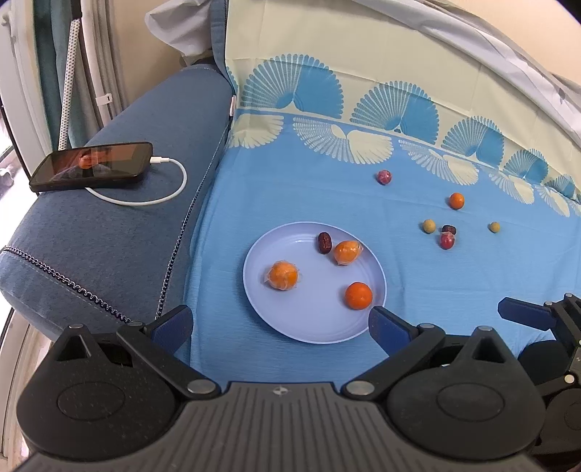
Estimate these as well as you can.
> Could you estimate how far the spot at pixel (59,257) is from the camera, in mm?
181
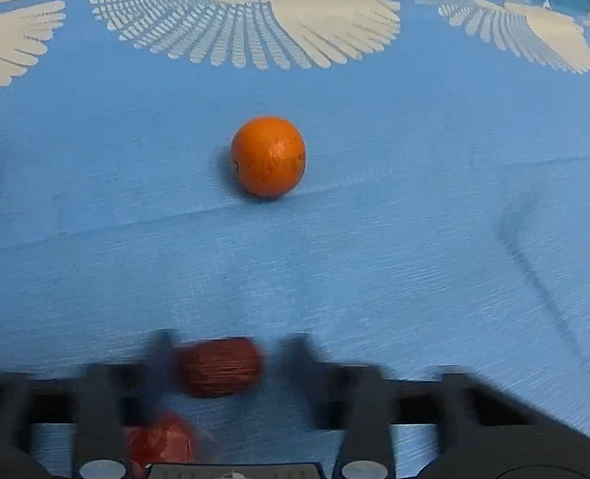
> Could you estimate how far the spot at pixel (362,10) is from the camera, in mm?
351
